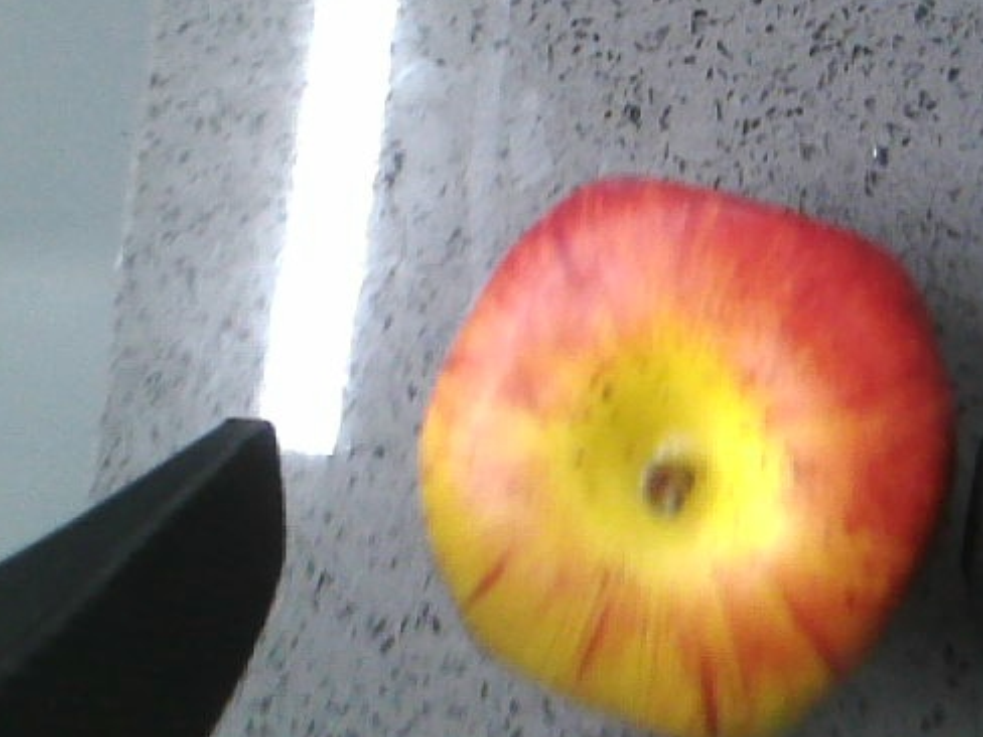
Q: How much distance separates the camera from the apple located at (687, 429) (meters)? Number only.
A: 0.115
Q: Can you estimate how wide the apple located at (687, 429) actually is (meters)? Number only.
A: 0.063
